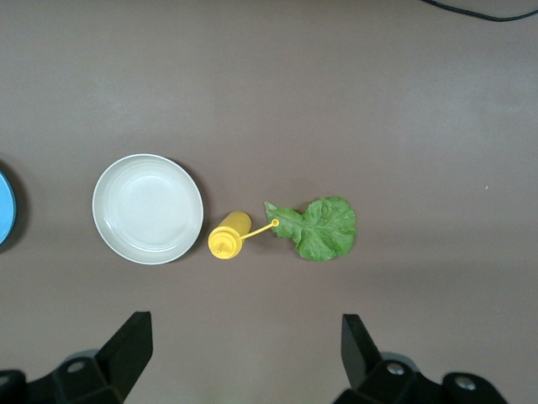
Question: How far forward, along the gripper's axis, is the leaf from the tips of the jaws?
Answer: 406 mm.

Question: Is the leaf to the gripper's left or to its right?
Answer: Right.

